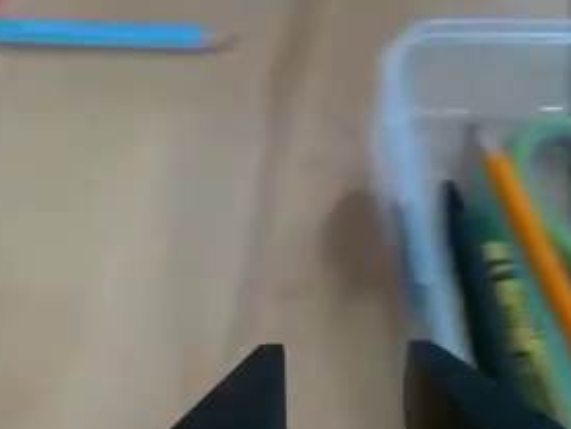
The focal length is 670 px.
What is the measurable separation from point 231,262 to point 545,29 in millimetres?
141

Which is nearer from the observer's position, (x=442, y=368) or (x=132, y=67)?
(x=442, y=368)

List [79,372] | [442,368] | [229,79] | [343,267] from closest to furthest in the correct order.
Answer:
[442,368] < [79,372] < [343,267] < [229,79]

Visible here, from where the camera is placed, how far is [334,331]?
18.5cm

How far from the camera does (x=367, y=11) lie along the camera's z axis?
0.232 metres

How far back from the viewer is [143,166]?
197 mm

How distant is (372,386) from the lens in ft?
0.590

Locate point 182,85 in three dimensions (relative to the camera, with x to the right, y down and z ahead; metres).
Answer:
(-0.032, -0.040, 0.210)

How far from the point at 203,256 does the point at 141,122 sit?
46 mm

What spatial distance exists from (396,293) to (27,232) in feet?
0.344

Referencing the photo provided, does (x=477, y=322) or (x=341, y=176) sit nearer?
(x=477, y=322)

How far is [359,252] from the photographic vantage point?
0.641 ft

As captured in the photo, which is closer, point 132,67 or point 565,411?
point 565,411

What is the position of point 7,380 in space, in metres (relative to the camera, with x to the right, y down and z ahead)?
(-0.071, 0.043, 0.167)

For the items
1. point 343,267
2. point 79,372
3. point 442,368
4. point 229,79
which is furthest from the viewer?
point 229,79

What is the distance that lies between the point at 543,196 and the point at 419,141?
0.134 ft

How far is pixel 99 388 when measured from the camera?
0.557ft

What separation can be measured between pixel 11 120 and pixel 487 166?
0.141 metres

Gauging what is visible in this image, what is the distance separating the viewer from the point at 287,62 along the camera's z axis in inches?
8.62

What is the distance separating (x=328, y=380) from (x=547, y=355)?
0.196 feet

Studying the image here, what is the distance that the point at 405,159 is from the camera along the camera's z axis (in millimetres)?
206

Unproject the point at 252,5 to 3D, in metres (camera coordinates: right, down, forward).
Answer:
(-0.011, -0.069, 0.227)

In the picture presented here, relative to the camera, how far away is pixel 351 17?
9.08 inches
